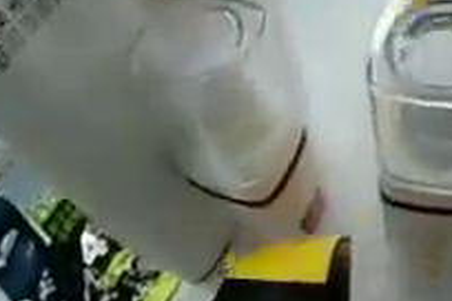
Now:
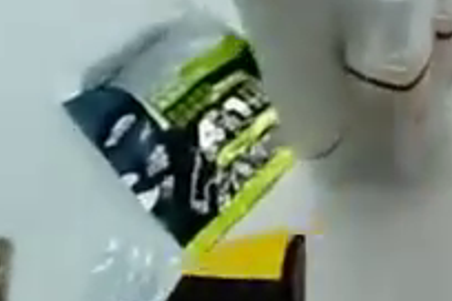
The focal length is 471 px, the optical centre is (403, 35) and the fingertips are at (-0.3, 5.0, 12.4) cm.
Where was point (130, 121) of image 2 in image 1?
[14, 237]
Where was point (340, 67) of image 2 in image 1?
[181, 179]
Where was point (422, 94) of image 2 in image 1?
[295, 201]
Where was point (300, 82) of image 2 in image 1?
[130, 214]
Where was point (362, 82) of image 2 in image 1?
[213, 198]
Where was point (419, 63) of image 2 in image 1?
[278, 166]
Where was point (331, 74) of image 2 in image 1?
[173, 188]
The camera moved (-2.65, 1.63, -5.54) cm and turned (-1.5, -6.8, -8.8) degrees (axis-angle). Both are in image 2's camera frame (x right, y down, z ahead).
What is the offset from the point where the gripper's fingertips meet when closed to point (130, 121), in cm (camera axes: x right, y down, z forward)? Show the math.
Same point in image 1: (14, 237)
Lens distortion: too large to triangulate
Depth by eye ~ 23.8 cm
Right of the camera ~ -16.0 cm
Down from the camera ~ 5.0 cm
Offset = (right, down, depth) - fingertips = (-16.0, 5.0, 23.8) - (-0.3, 5.0, 12.4) = (-15.7, 0.0, 11.4) cm
Between the fingers? no
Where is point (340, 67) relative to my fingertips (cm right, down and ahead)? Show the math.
Same point in image 1: (181, 179)
Lens distortion: too large to triangulate
Depth by eye ~ 16.6 cm
Right of the camera = (x - centre x) * depth / focal length = (340 - 403) * 16.6 / 471 = -2.2 cm
Down from the camera = (y - centre y) * depth / focal length = (67 - 35) * 16.6 / 471 = 1.1 cm
Offset = (right, down, depth) - fingertips = (-2.2, 1.1, 16.6) - (-0.3, 5.0, 12.4) = (-1.9, -3.9, 4.2) cm
Between the fingers? no
